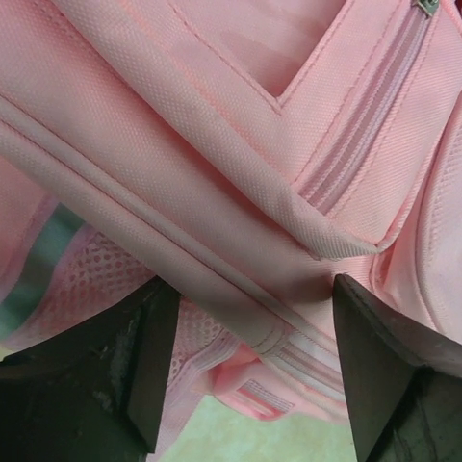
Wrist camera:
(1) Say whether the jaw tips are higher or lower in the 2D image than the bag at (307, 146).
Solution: Lower.
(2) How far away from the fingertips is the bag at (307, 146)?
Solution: ~0.055m.
